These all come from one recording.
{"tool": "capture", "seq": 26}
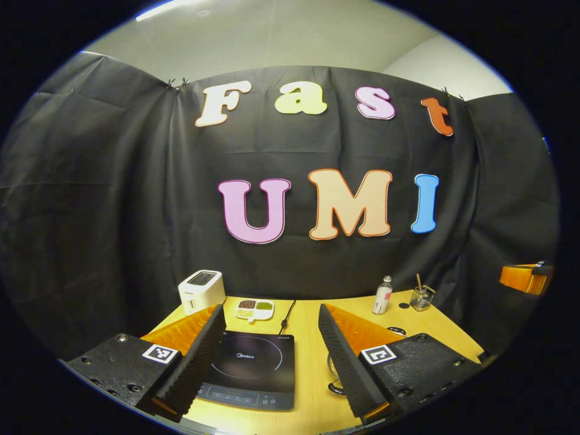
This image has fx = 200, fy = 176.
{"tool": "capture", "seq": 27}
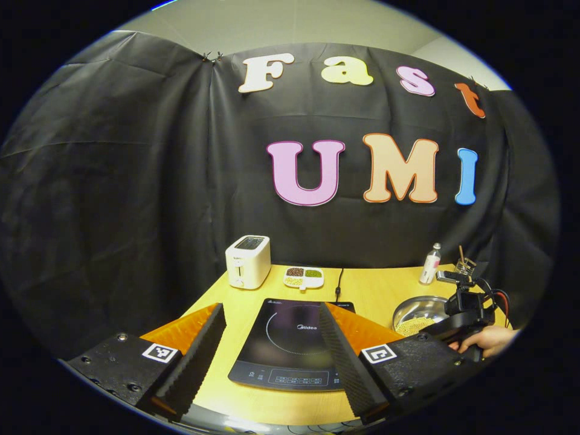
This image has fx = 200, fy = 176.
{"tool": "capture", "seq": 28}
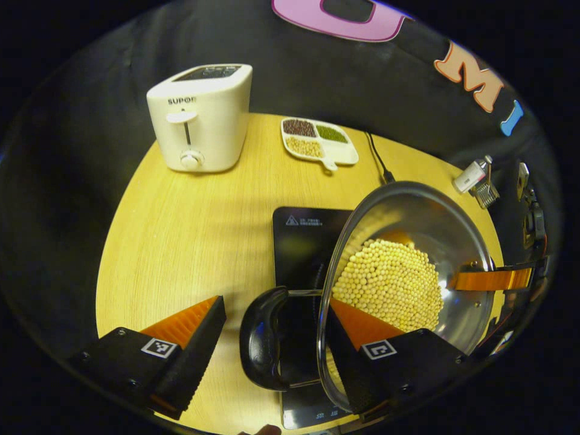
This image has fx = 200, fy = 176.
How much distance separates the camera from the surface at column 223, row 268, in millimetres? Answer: It's about 205 millimetres away.
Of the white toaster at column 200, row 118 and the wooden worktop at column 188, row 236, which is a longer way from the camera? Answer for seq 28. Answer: The more distant is the wooden worktop.
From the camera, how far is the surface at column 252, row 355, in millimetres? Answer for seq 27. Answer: Close to 306 millimetres.
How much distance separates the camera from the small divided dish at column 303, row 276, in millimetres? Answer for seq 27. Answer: 740 millimetres, roughly.
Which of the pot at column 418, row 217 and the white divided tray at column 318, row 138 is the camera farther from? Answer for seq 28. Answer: The white divided tray is deeper.
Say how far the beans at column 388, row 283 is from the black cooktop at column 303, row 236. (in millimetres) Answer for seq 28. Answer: I'd say 116 millimetres.
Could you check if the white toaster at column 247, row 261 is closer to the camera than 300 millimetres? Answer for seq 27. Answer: no
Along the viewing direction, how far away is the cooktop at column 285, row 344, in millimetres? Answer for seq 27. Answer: Estimated at 343 millimetres.
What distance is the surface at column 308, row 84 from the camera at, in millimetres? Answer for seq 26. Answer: About 739 millimetres.
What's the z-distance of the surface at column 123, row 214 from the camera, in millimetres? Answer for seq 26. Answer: 568 millimetres from the camera.
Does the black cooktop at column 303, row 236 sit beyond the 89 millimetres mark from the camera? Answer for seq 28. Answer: yes
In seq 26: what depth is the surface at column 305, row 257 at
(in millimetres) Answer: Maybe 797 millimetres.
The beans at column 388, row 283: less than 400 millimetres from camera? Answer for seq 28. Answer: yes
